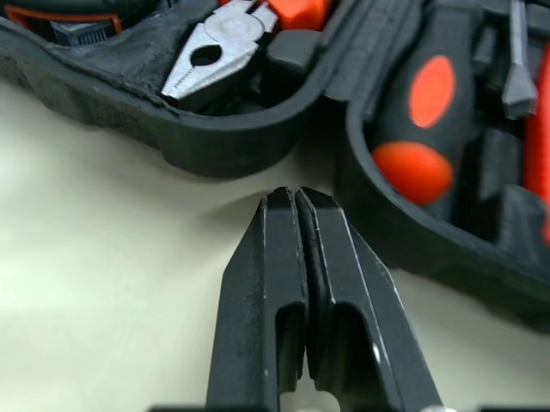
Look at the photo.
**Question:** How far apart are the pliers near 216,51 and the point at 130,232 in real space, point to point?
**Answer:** 6.0 cm.

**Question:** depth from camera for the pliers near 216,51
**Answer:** 10.0 cm.

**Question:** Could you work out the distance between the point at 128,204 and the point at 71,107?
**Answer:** 3.5 cm.

